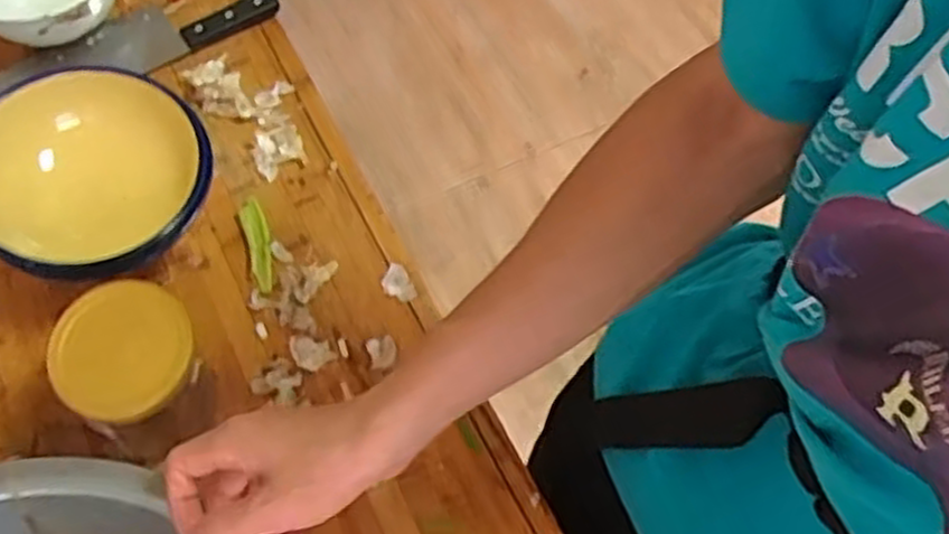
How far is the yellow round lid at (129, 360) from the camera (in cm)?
52.0
